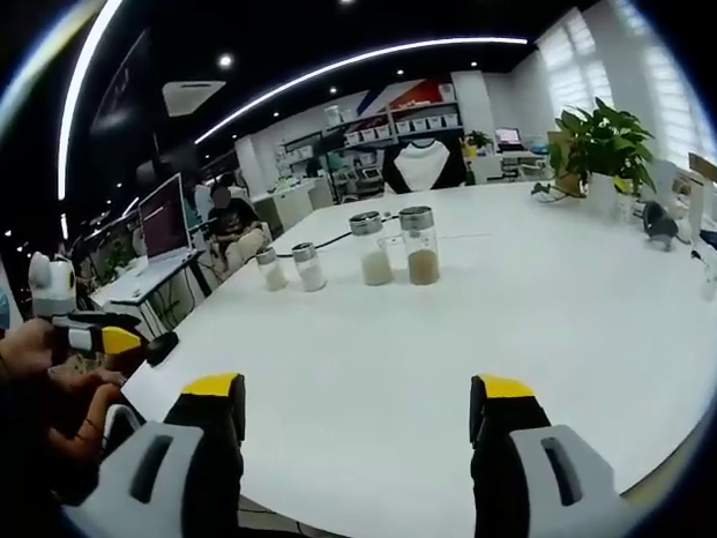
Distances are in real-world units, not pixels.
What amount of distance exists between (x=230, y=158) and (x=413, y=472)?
6487 millimetres

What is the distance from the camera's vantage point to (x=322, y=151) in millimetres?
3549

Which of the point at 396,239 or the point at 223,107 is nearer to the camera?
the point at 396,239

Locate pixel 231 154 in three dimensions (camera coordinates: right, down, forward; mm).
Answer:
(-3133, -2839, 4909)

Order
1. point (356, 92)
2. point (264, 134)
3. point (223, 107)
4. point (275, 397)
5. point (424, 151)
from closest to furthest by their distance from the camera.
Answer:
1. point (275, 397)
2. point (424, 151)
3. point (223, 107)
4. point (356, 92)
5. point (264, 134)

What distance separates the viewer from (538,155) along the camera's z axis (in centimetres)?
211.9

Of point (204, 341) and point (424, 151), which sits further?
point (424, 151)

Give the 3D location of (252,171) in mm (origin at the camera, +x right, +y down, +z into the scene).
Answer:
(-2515, -2313, 5024)

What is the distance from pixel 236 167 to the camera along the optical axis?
16.553ft

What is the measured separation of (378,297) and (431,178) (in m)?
0.946

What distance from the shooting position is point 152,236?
63.5 cm

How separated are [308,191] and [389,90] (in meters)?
3.012

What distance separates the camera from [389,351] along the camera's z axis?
290 mm

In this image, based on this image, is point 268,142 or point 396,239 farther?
point 268,142

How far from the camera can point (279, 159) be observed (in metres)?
5.273

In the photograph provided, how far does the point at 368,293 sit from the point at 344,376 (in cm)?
18.0

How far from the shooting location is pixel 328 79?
390.2 cm

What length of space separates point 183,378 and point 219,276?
193.5 cm

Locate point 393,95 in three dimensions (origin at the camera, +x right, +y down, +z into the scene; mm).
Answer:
(748, -3737, 4201)

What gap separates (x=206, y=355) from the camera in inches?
14.00

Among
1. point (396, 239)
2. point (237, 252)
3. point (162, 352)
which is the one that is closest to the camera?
point (162, 352)

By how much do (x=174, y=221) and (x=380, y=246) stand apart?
2.077 ft

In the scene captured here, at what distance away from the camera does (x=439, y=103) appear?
3.883 meters
